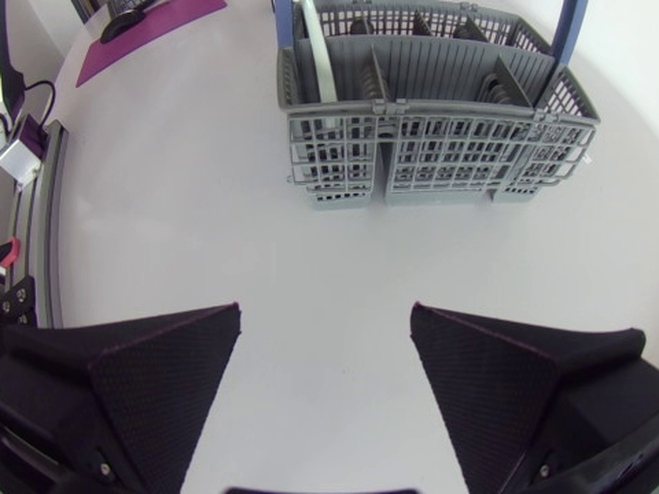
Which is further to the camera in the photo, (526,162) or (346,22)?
(346,22)

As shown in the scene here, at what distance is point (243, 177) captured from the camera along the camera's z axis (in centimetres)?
28.0

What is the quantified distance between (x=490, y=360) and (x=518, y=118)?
152 millimetres

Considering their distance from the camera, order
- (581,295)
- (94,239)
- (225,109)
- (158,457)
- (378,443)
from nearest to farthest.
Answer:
(158,457), (378,443), (581,295), (94,239), (225,109)

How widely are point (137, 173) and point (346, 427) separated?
0.32 meters

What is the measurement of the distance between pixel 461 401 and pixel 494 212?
218 mm

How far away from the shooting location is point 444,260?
23.8 centimetres

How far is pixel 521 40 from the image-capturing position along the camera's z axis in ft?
0.66

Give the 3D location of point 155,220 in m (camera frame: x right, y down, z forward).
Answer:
(-0.169, -0.024, 0.271)

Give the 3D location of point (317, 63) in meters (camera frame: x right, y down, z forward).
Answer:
(-0.007, -0.116, 0.174)

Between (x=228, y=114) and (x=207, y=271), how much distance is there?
182mm

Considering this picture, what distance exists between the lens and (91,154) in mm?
320

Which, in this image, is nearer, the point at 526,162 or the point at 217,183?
the point at 526,162

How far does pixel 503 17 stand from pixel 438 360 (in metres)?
0.30

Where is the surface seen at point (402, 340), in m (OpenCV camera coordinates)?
(0.053, 0.069, 0.217)

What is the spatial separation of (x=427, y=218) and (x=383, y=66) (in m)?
0.13

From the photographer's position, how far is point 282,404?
20.5 centimetres

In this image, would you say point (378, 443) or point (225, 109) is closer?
point (378, 443)

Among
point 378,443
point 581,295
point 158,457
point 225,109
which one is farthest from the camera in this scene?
point 225,109

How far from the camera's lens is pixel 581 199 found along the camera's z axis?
249 mm

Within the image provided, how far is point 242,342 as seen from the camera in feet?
0.74

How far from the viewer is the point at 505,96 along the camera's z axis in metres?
0.18

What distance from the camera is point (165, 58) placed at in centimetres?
39.0
